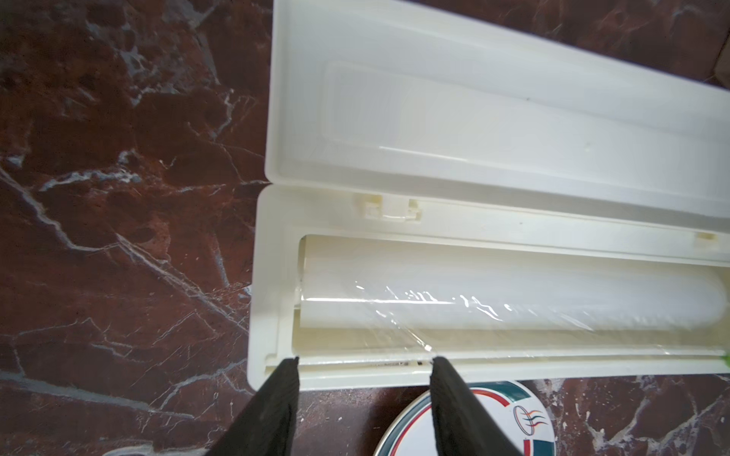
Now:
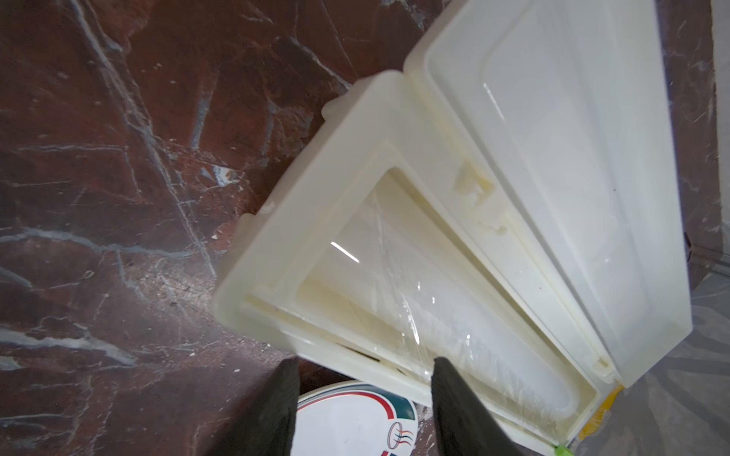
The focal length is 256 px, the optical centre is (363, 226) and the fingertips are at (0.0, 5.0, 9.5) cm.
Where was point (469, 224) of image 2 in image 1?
[390, 228]
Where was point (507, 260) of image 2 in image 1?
[457, 225]
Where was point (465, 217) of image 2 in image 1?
[385, 225]
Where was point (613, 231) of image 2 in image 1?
[568, 124]
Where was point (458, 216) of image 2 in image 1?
[379, 228]
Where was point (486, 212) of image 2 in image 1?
[392, 214]
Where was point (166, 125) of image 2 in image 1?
[207, 283]
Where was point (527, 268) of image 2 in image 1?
[484, 218]
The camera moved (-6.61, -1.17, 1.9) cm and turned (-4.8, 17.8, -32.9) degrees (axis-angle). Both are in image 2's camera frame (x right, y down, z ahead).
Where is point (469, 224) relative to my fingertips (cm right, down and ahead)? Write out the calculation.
In image 1: (390, 228)
Lens distortion: small
Corrected for the turn = (390, 228) rotated by (4.8, -17.8, 32.9) degrees = (315, 199)
Disparity in x = 315 - 469 = -154 px
Pixels from centre = 315 - 363 = -48 px
Depth = (focal length * move right - pixels from centre * move ahead) / disparity = (256 * (-6.61) - (-48) * 1.9) / (-154) = (-1692.16 - (-91.2)) / (-154) = -1600.96 / (-154) = 10.4 cm
Right of the camera = (x - centre x) * depth / focal length = (469 - 363) * 10.4 / 256 = 4.3 cm
Down from the camera = (y - centre y) * depth / focal length = (224 - 226) * 10.4 / 256 = -0.1 cm
Offset = (right, down, depth) - fingertips = (4.3, -0.1, 10.4) - (0.0, 5.0, 9.5) = (4.3, -5.1, 0.9) cm
Between the fingers? no
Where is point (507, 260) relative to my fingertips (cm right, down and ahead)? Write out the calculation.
In image 1: (457, 225)
Lens distortion: small
Corrected for the turn = (457, 225) rotated by (4.8, -17.8, 32.9) degrees = (370, 232)
Disparity in x = 370 - 507 = -137 px
Pixels from centre = 370 - 363 = 7 px
Depth = (focal length * move right - pixels from centre * move ahead) / disparity = (256 * (-6.61) - 7 * 1.9) / (-137) = (-1692.16 - 13.3) / (-137) = -1705.46 / (-137) = 12.4 cm
Right of the camera = (x - centre x) * depth / focal length = (507 - 363) * 12.4 / 256 = 7.0 cm
Down from the camera = (y - centre y) * depth / focal length = (260 - 226) * 12.4 / 256 = 1.6 cm
Offset = (right, down, depth) - fingertips = (7.0, 1.6, 12.4) - (0.0, 5.0, 9.5) = (7.0, -3.4, 2.9) cm
Between the fingers? no
